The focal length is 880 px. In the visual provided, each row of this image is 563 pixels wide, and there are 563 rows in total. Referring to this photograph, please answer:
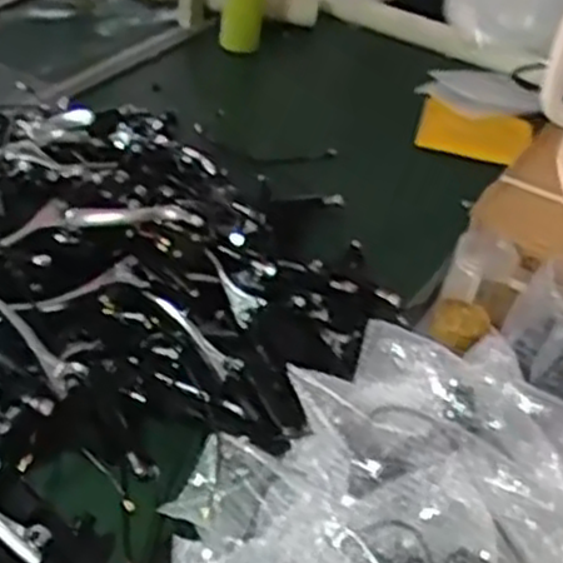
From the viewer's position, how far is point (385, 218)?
47.91 inches

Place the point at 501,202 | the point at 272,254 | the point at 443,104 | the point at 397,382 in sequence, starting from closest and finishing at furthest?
the point at 397,382 < the point at 501,202 < the point at 272,254 < the point at 443,104

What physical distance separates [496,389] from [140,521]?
32.0 centimetres

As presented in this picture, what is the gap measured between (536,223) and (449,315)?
0.128 m

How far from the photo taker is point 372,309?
3.126 feet

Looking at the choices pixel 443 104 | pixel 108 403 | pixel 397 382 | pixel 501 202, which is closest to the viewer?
pixel 397 382

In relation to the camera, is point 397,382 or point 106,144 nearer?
point 397,382

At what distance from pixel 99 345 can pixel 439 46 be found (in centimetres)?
104.0

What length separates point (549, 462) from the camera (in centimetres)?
66.5

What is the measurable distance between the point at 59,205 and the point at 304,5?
99.4 cm

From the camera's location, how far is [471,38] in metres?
1.586

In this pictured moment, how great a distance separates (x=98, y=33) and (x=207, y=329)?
828 millimetres

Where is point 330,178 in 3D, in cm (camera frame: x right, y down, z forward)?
(7.0, -14.6, 124.2)

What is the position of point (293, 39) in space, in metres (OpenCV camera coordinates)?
(0.022, -0.446, 1.611)

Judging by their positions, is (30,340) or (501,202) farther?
(501,202)

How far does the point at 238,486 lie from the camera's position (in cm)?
71.2

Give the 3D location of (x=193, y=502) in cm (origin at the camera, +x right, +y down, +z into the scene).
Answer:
(-7.1, 17.7, 70.7)

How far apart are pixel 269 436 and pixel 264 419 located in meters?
0.016

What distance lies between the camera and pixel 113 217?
839 millimetres

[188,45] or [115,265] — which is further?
[188,45]

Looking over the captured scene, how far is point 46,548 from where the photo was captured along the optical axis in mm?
654

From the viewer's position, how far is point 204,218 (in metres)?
0.902

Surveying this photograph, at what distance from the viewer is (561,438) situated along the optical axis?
27.71 inches
